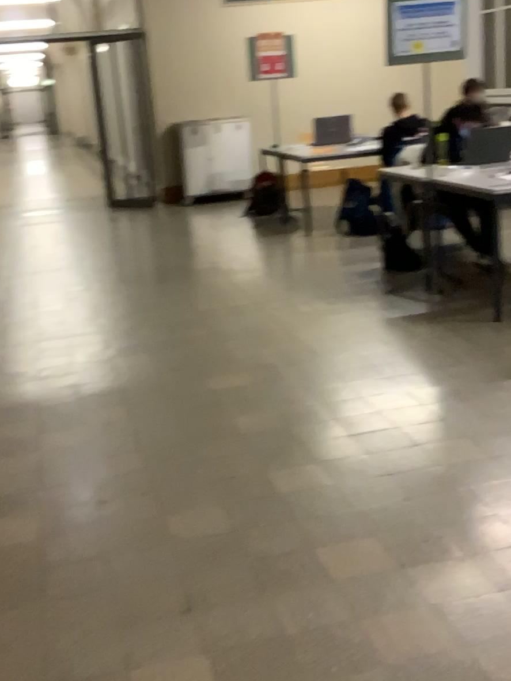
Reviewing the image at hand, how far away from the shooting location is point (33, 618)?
8.42ft

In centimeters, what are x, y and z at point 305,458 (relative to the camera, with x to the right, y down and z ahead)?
(19, 44, 350)

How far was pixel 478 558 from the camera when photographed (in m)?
2.68

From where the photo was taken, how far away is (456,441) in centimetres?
352

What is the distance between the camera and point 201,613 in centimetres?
252

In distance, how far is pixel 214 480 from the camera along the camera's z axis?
337 centimetres

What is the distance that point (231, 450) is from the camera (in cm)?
363

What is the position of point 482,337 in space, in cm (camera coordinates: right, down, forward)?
(116, -1, 476)

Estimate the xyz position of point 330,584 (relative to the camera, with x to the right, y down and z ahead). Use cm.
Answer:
(21, 68, 261)

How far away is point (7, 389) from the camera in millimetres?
4561

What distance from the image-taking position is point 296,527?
9.72 ft

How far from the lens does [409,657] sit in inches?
89.2
